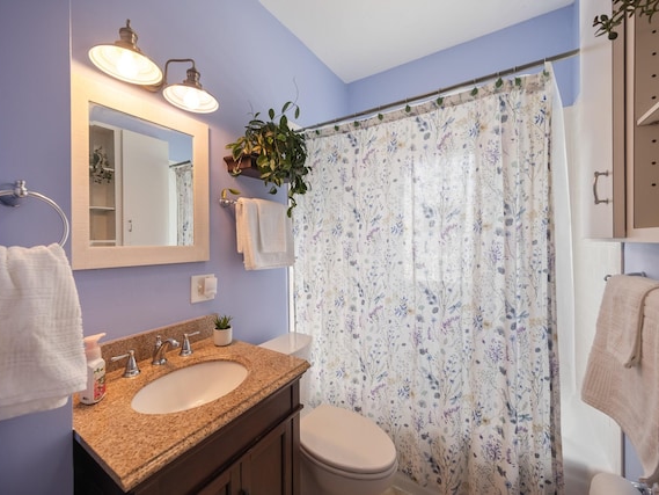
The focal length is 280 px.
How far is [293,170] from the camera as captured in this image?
1.54m

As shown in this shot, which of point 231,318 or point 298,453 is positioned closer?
point 298,453

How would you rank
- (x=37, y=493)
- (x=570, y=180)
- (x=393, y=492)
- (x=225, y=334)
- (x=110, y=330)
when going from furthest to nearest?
(x=570, y=180) > (x=393, y=492) > (x=225, y=334) > (x=110, y=330) > (x=37, y=493)

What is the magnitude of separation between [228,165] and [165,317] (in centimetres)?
78

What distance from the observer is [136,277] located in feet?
3.43

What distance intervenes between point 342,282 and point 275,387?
87 cm

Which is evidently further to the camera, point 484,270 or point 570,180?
point 570,180

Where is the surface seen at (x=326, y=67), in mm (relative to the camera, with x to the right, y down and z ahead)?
(-38, -1445, 2233)

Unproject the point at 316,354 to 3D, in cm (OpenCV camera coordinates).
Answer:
(-9, 70, 182)

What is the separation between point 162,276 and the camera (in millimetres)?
1132

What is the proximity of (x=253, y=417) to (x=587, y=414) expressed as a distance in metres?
2.11

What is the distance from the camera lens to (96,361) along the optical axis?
0.78 metres

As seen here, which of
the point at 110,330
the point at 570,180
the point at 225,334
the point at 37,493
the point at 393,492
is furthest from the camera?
the point at 570,180

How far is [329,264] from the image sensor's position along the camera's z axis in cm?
175

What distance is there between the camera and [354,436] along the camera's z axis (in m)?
1.31

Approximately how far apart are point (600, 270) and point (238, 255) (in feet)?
6.34

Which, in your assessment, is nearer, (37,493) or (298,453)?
(37,493)

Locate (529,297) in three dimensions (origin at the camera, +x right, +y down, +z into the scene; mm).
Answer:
(859, 215, 1246)

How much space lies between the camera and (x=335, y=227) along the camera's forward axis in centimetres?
171

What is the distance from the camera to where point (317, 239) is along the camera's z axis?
1.78 m

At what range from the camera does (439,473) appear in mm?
1482

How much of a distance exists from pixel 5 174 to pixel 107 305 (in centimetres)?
59

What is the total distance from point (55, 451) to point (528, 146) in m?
1.83
